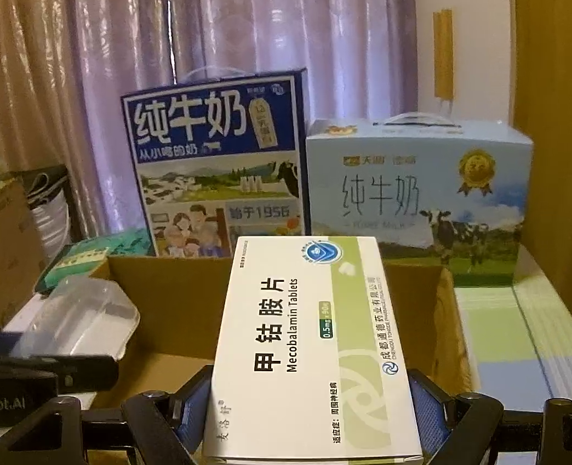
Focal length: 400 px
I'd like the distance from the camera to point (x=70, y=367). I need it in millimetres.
Point (x=70, y=367) sits about 152 mm away.
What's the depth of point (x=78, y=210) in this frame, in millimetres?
Close to 1571 mm.
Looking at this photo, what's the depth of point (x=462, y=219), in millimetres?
Depth: 469 mm.
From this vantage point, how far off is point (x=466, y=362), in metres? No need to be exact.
Roughly 0.22 m from the viewpoint.
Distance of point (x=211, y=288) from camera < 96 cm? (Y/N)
Y
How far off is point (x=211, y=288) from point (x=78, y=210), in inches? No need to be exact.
Estimated: 57 in.
